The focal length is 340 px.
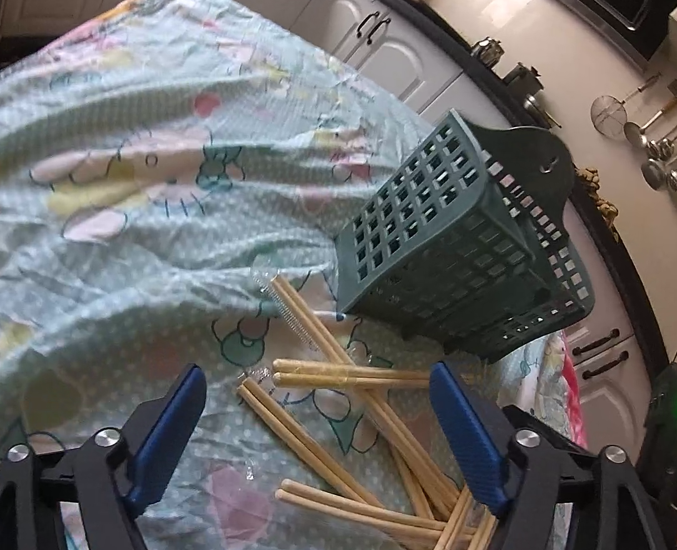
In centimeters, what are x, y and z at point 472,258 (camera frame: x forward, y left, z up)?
(17.2, -7.1, 0.9)

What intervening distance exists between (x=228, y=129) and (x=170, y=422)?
0.215 metres

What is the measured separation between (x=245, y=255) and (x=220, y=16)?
377 mm

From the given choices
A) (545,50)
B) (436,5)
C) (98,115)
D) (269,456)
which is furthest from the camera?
(436,5)

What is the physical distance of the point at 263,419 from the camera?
0.143 metres

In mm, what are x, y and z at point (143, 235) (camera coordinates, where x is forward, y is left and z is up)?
(149, 96, 20)

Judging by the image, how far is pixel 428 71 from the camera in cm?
84.4

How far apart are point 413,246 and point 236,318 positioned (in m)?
0.093

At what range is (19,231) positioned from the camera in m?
0.106

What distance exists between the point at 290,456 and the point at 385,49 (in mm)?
1150

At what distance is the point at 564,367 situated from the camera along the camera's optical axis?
42.9 centimetres

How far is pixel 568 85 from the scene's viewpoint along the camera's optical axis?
0.959m

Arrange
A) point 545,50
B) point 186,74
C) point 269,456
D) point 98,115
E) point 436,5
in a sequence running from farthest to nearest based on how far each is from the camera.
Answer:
1. point 436,5
2. point 545,50
3. point 186,74
4. point 98,115
5. point 269,456

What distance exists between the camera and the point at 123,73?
0.625ft

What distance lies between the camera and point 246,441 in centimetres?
13.3

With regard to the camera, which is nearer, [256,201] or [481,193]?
[481,193]

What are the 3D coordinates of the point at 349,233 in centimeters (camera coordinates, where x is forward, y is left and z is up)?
(23.5, -0.7, 2.9)

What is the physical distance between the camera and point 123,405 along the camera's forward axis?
0.108m

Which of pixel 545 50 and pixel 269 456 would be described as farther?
pixel 545 50

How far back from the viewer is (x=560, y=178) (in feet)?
0.685

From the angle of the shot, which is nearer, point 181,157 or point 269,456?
point 269,456

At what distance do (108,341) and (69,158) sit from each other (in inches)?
4.39

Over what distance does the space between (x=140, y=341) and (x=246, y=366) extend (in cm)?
5.1
